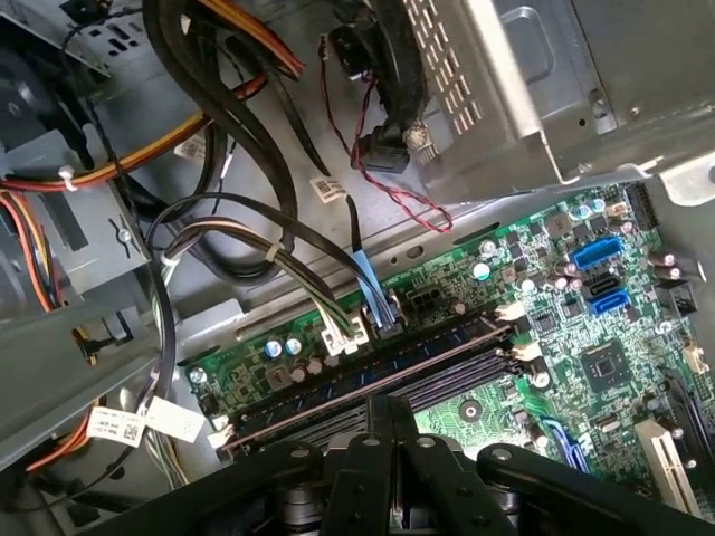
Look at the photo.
If the motherboard at 547,335 were knocked straight sideways toward the farther of the photo's left and right edges, which edge would it head for, left or right?
Answer: Left
If each half of the frame held a separate inventory, which half's inventory, right or left, would contain the white tag at 113,424?
Answer: Left
Is the white tag at 113,424 closer to the right or left edge of the photo?
Answer: Left
